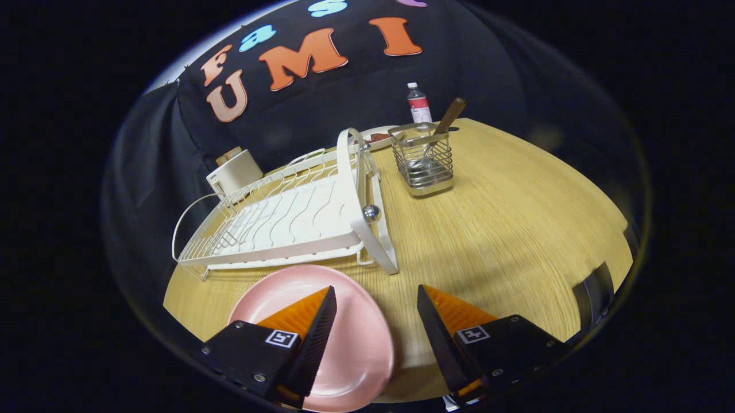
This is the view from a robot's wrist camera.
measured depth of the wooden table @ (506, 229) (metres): 0.18
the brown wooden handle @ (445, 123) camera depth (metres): 0.18
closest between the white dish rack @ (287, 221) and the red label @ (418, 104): white dish rack
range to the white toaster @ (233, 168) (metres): 0.49
